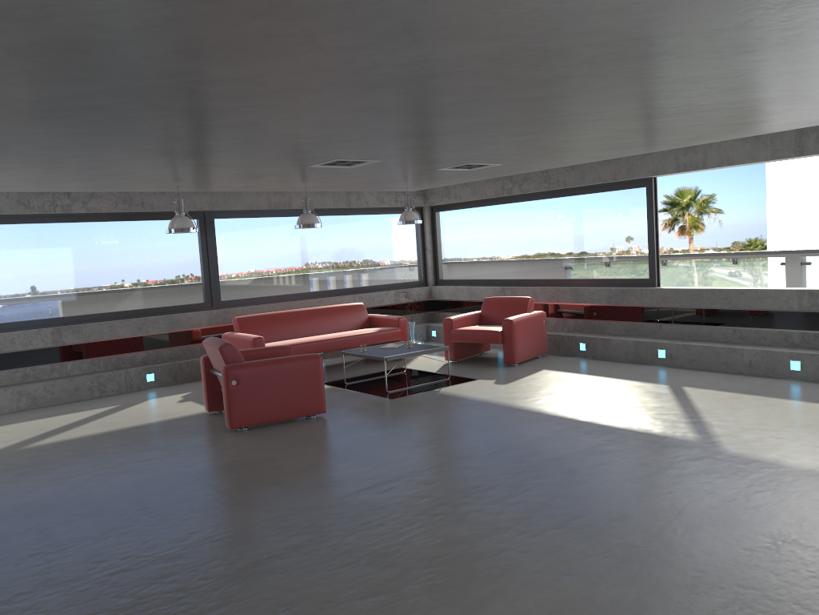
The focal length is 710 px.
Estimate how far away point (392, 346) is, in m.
9.441
